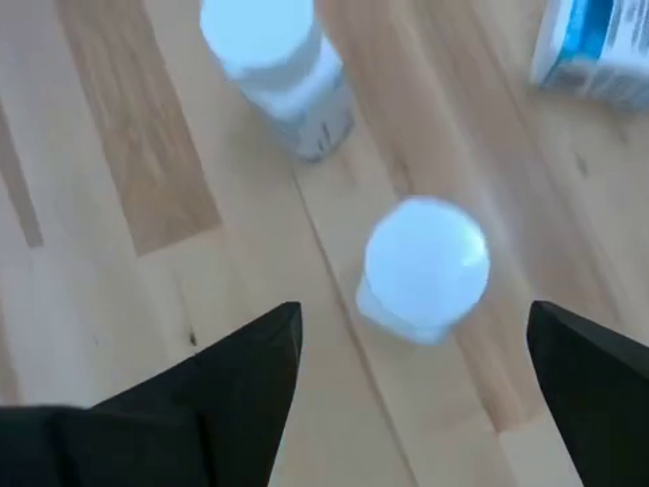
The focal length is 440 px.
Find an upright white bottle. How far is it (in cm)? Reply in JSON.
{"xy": [422, 275], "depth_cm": 13.8}
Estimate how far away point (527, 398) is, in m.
0.213
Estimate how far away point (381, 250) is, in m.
0.138
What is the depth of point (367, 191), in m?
0.226
